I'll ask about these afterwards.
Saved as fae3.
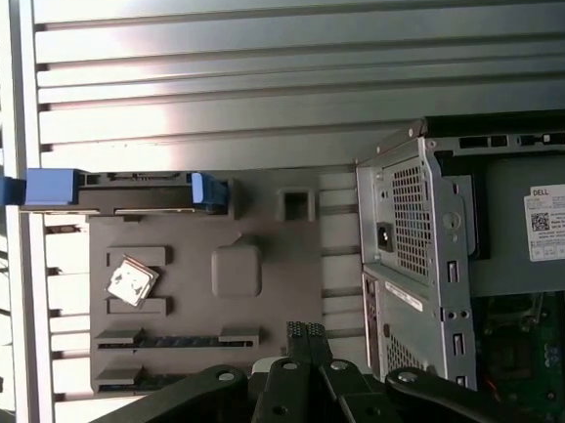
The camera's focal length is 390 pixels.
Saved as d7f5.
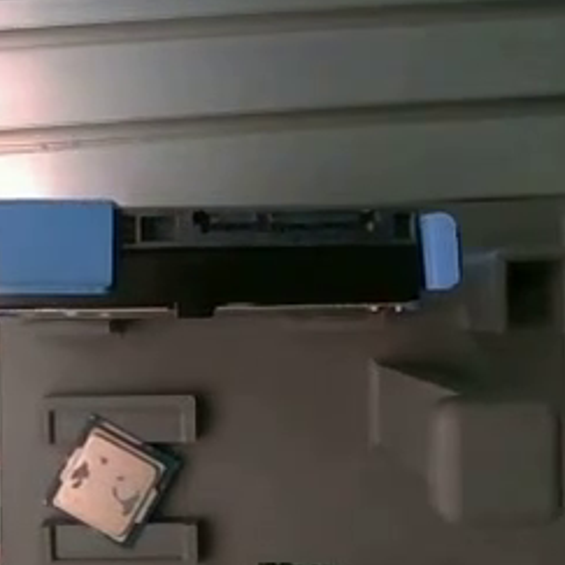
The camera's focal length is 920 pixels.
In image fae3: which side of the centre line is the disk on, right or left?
Left.
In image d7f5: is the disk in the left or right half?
Left.
